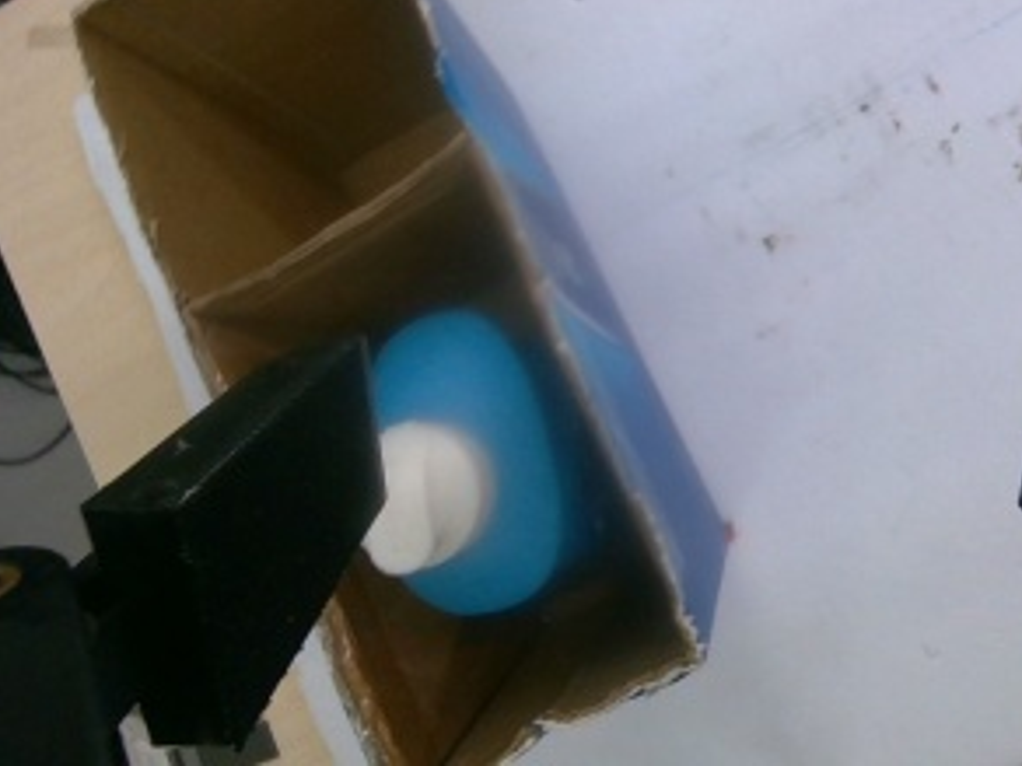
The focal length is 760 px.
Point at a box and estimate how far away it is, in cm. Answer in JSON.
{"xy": [411, 194], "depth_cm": 21.4}
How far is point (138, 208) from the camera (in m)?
0.219
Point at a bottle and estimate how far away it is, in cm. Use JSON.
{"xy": [481, 529], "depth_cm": 18.6}
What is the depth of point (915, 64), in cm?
34.8
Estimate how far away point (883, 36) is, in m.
0.351
